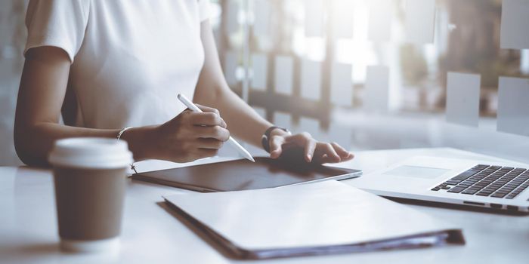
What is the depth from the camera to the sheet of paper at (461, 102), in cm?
167.9
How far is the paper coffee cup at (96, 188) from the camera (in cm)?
60.4
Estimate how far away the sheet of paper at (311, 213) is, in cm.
74.4
